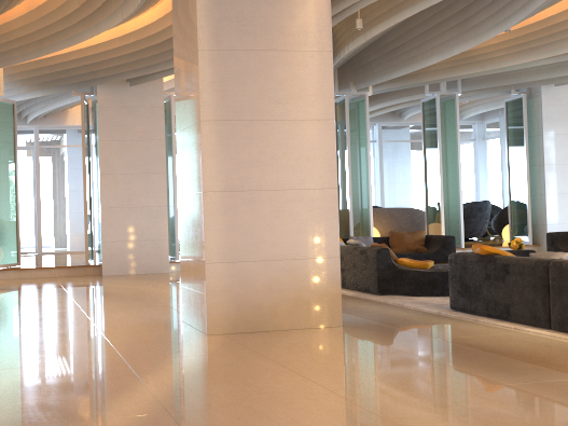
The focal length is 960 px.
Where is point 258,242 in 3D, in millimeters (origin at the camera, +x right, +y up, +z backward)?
(-232, -258, -8485)

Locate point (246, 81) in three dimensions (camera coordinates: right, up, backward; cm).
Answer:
(-34, 117, -847)

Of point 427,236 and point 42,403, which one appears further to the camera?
point 427,236

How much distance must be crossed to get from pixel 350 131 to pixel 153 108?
4.47 meters

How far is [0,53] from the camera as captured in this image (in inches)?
581

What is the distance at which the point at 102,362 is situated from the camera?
6.92 meters

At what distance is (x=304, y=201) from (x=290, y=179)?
0.23m

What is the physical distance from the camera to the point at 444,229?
19788mm

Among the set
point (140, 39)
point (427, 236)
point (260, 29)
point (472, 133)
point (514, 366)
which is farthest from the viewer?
point (472, 133)

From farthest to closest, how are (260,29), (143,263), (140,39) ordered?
(143,263) > (140,39) > (260,29)

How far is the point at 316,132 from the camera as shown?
864 cm

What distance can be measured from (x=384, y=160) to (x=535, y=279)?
63.8ft

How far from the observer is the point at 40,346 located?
26.0 ft

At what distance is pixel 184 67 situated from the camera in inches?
353

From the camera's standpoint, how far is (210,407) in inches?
205

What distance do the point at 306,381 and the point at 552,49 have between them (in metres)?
11.4

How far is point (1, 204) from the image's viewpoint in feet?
58.1

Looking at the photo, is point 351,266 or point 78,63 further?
point 78,63

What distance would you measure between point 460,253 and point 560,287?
6.00 feet

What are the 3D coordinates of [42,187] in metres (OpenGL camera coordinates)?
(-6.30, 0.67, -24.72)

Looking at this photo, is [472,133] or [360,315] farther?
[472,133]

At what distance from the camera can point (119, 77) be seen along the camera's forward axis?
55.4 ft

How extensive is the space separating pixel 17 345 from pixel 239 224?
216 centimetres
